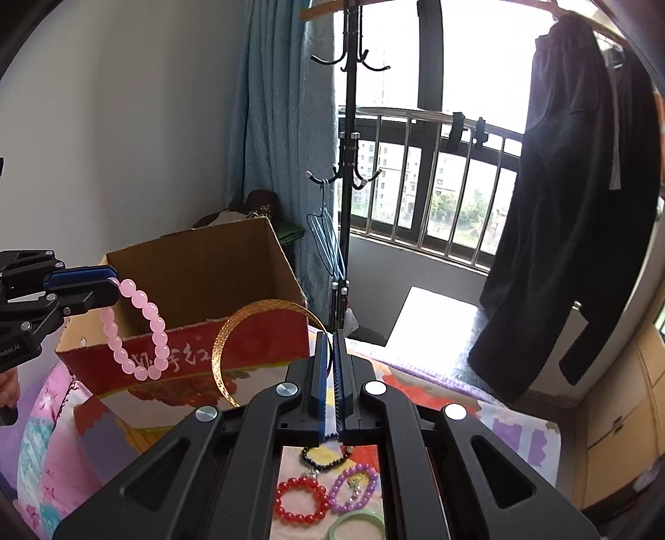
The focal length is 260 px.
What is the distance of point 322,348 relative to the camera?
0.10 m

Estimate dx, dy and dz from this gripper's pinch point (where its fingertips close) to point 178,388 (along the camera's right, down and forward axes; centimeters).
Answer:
(-17.4, 9.1, 11.3)

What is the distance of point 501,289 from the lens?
0.75 meters

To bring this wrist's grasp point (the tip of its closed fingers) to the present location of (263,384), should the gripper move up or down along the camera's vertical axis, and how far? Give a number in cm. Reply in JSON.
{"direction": "down", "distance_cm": 8.6}

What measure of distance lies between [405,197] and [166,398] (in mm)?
1084

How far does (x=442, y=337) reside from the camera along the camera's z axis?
0.76m

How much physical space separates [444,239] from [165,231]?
125.8 cm

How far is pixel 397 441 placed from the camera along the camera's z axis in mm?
55

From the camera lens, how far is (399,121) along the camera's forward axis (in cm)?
87.0

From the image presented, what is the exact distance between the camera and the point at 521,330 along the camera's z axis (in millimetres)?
523

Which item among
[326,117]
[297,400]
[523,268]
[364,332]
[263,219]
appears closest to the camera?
[297,400]

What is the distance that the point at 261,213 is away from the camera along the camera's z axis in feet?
3.15

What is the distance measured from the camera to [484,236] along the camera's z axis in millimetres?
901

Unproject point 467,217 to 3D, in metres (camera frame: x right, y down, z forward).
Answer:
(0.574, -0.249, 0.912)

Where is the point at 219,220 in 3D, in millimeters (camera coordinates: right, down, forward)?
(-482, -263, 1060)

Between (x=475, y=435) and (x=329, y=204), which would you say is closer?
(x=475, y=435)

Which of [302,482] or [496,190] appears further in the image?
[496,190]

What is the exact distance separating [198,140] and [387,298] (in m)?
1.20

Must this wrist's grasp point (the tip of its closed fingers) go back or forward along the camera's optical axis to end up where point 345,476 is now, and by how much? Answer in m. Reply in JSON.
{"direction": "forward", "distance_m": 0.131}

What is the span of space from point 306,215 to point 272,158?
29.5cm

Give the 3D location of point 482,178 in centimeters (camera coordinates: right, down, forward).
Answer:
(60.2, -38.9, 80.3)

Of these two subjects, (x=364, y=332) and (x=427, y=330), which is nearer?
(x=427, y=330)

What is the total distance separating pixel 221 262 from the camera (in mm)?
422

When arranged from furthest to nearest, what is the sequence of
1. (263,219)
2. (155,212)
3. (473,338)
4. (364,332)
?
(364,332) → (155,212) → (473,338) → (263,219)

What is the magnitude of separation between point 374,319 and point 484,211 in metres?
0.78

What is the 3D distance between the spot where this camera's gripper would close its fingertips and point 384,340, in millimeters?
1274

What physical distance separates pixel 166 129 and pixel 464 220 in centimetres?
132.2
